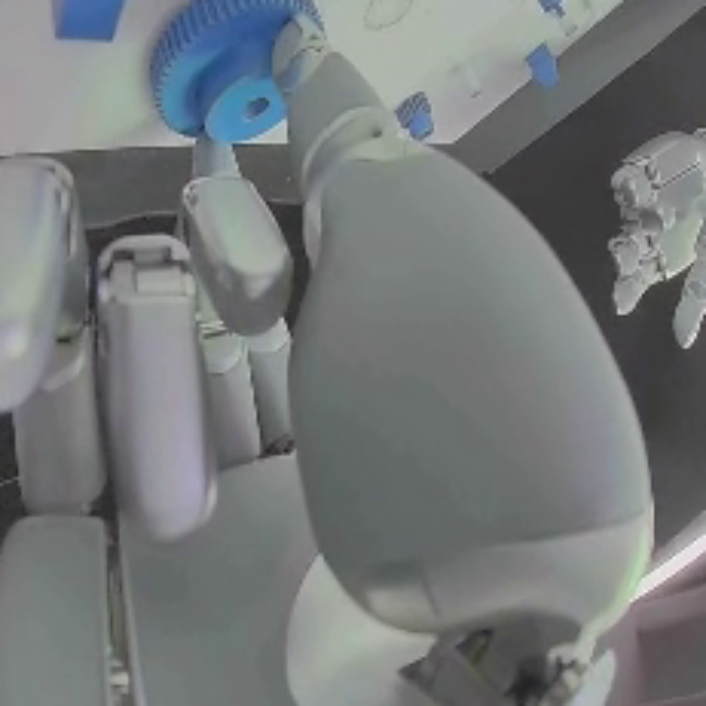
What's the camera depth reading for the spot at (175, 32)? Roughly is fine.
~9 cm

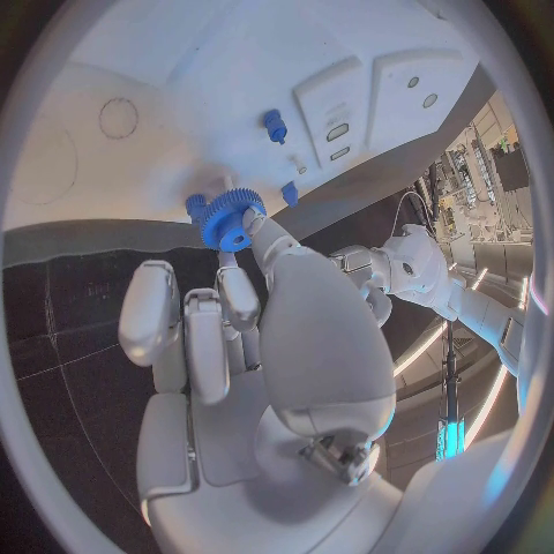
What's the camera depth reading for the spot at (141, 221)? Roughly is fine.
~13 cm

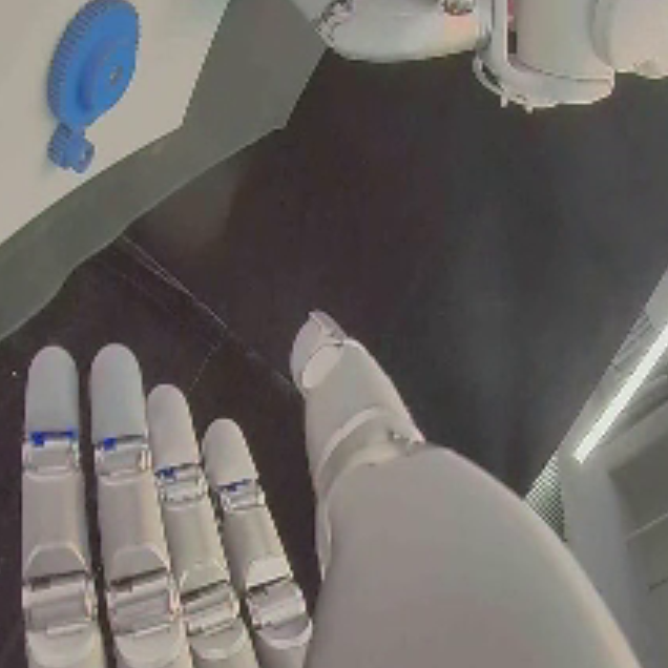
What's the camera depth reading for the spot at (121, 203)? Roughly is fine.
~37 cm

